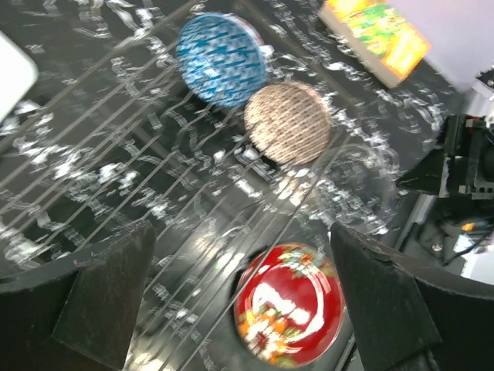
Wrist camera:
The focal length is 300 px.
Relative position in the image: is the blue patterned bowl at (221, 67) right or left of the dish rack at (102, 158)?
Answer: right
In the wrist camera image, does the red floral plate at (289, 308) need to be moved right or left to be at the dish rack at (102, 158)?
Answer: left
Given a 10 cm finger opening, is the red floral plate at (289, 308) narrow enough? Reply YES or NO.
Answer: NO.
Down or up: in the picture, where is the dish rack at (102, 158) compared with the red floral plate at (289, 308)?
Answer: up
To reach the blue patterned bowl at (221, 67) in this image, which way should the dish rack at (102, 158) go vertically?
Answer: up
